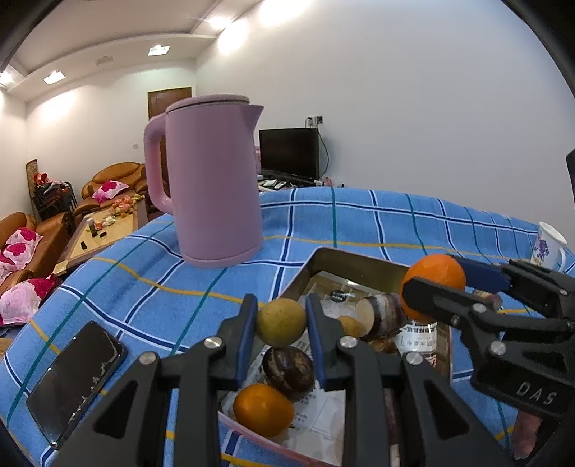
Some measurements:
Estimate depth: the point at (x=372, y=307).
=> 17 cm
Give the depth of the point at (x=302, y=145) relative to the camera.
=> 171 cm
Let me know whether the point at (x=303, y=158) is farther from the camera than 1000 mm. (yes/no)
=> yes
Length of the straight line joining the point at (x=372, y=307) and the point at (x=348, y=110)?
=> 169 cm
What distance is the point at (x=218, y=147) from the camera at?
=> 23 cm
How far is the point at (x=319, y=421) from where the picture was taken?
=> 12 cm
